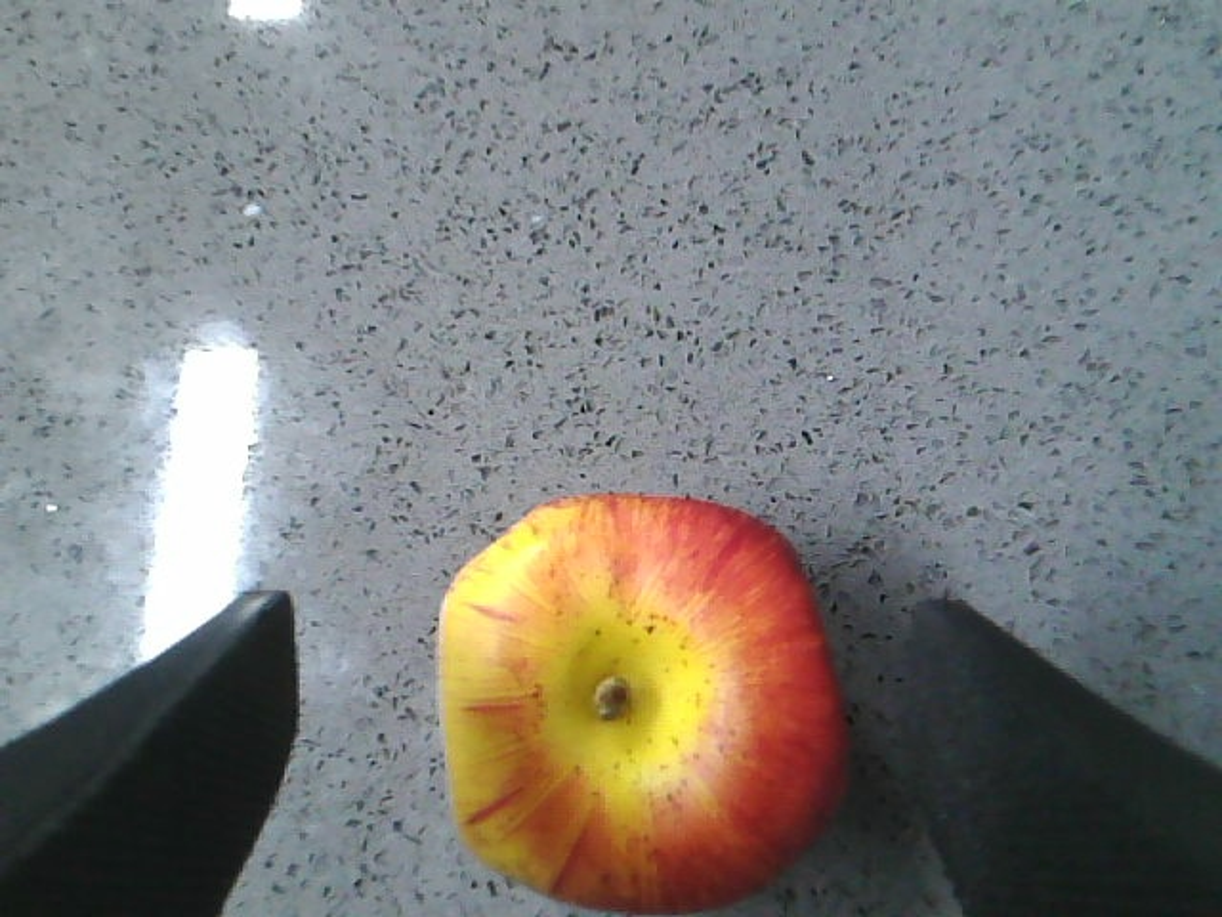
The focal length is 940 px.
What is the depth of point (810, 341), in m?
0.200
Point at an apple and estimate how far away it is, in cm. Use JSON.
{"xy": [640, 698], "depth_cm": 12.6}
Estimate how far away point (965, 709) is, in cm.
9.3
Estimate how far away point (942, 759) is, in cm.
9.8
